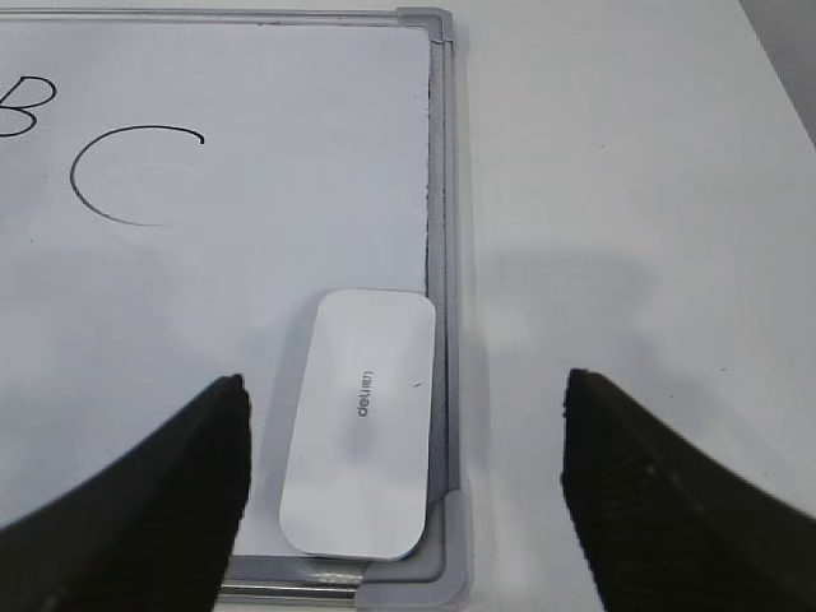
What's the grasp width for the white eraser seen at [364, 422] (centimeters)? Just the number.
6.1
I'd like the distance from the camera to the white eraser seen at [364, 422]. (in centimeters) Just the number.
27.7
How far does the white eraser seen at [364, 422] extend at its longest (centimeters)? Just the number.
13.2
